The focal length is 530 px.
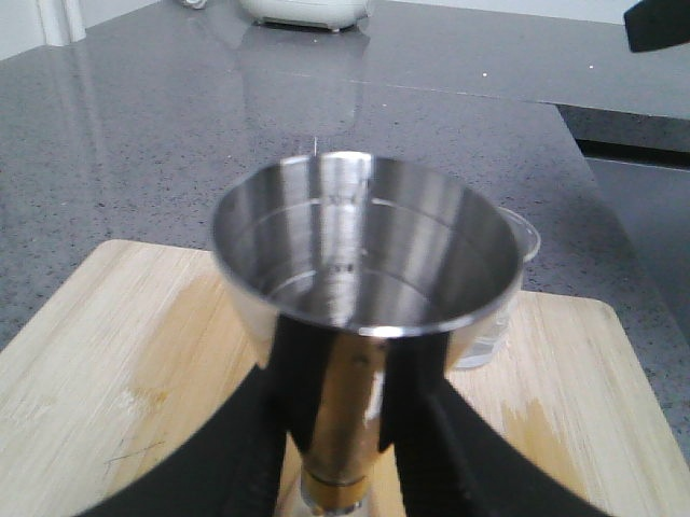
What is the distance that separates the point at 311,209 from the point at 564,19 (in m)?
1.25

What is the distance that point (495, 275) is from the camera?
83 millimetres

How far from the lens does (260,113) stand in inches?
21.08

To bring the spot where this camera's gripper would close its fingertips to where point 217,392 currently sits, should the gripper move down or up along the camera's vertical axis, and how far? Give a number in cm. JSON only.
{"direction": "down", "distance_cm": 3.0}

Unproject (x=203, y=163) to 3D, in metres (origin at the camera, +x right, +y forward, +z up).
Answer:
(-0.115, 0.431, 0.060)

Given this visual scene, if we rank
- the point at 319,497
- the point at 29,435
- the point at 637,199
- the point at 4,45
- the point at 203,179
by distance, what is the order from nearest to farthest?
the point at 319,497 → the point at 29,435 → the point at 203,179 → the point at 4,45 → the point at 637,199

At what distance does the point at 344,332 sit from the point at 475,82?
68.9cm

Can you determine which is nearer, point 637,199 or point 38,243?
point 38,243

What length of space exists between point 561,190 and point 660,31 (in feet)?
0.62

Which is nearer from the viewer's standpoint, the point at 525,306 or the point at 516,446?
the point at 516,446

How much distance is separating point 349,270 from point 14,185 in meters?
0.35

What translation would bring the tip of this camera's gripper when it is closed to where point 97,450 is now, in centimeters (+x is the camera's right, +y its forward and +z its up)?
(-8.7, 7.2, -4.2)

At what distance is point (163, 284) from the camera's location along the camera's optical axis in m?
0.27

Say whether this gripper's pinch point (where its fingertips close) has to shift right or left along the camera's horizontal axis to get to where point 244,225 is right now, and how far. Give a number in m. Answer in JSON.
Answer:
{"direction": "left", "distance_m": 0.017}

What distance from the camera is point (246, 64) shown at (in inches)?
26.78

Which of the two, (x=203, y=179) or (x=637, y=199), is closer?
(x=203, y=179)

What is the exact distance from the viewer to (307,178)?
0.10 metres

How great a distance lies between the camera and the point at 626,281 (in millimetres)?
336

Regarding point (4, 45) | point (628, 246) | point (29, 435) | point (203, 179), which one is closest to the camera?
point (29, 435)

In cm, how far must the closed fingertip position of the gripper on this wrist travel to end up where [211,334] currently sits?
14.1

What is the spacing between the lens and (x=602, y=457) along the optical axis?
0.673 ft

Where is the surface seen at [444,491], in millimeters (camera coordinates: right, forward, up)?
(14, 74, -35)

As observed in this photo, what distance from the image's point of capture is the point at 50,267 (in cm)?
30.0

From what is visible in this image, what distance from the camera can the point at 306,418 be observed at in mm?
84

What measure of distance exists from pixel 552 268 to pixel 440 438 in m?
0.29

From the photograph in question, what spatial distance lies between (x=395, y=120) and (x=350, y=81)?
0.13 metres

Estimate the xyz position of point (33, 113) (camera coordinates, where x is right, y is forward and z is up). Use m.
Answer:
(-0.282, 0.485, 0.111)
